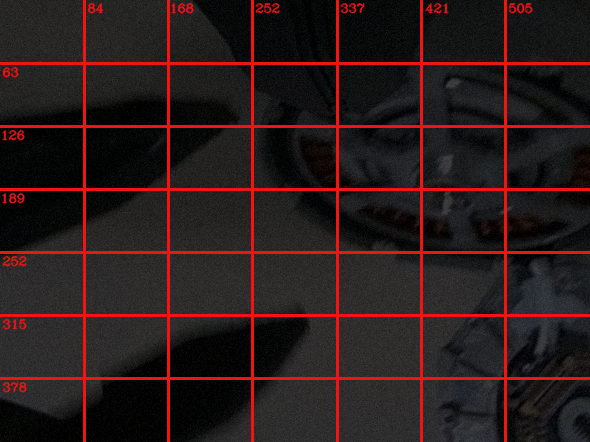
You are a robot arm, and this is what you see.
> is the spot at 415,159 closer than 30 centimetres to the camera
Yes.
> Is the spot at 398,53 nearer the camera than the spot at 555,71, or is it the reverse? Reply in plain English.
In the comparison between the spot at 398,53 and the spot at 555,71, the closer to the camera is the spot at 398,53.
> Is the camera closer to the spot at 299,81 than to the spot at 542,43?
Yes.
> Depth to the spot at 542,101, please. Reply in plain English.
Seen from the camera, the spot at 542,101 lies at a depth of 14.5 centimetres.
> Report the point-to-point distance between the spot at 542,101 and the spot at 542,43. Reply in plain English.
The distance of the spot at 542,101 from the spot at 542,43 is about 1.3 centimetres.
